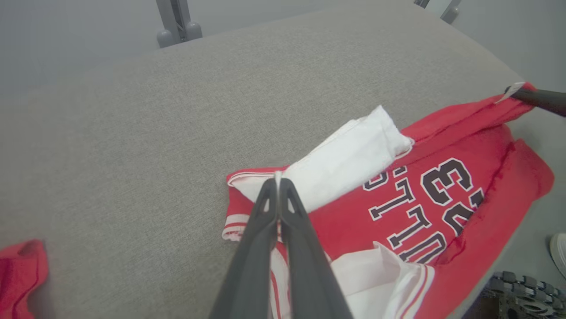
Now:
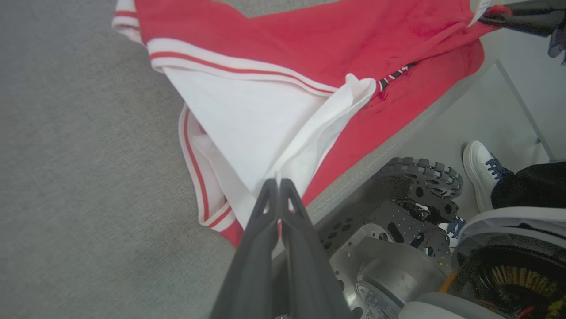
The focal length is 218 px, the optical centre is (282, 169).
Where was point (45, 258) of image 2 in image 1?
out of view
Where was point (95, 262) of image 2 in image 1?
out of view
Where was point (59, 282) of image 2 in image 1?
out of view
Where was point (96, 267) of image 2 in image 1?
out of view
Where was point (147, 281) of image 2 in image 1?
out of view
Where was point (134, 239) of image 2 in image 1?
out of view
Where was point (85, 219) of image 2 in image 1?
out of view
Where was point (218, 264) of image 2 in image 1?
out of view
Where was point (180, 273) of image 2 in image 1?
out of view
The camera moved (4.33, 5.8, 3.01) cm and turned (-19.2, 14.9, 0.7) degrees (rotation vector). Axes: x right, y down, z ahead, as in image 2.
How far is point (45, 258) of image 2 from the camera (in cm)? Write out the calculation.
In image 1: out of view, so can't triangulate
Depth ≈ 13.0 cm
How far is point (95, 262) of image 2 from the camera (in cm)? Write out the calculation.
In image 1: out of view, so can't triangulate
Depth ≈ 14.2 cm
